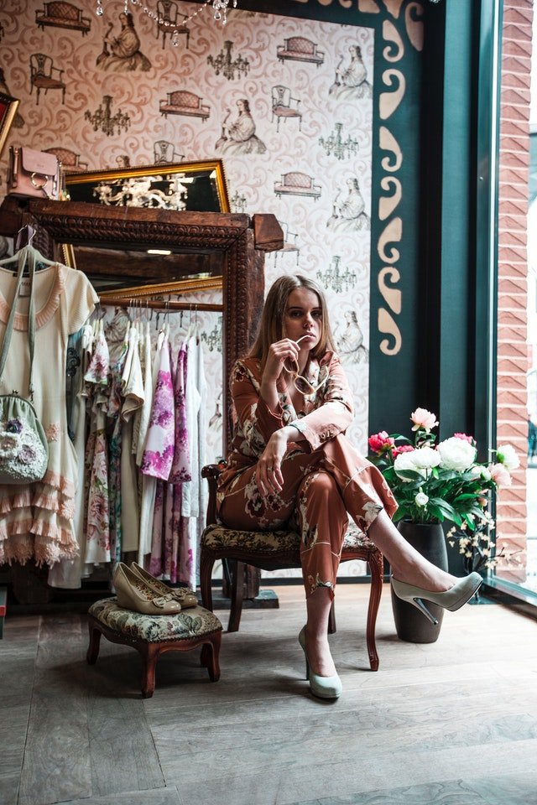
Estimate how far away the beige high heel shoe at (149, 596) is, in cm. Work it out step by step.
Edges: (118, 563), (175, 614)
Real size across the view ≈ 22.8 cm
Apparent size = √((175 − 118)² + (614 − 563)²) = 76 px
Focal length ≈ 690 px
Depth = focal length × real size / apparent size = 690 × 22.8 / 76 = 207.0 cm
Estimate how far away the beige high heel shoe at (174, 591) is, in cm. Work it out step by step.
Edges: (135, 563), (194, 608)
Real size across the view ≈ 22.9 cm
Apparent size = √((194 − 135)² + (608 − 563)²) = 74 px
Depth = focal length × real size / apparent size = 690 × 22.9 / 74 = 213.5 cm
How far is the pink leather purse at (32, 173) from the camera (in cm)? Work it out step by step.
Edges: (9, 174), (61, 174)
Real size across the view ≈ 21.1 cm
Apparent size = 61 − 9 = 52 px
Depth = focal length × real size / apparent size = 690 × 21.1 / 52 = 280.0 cm
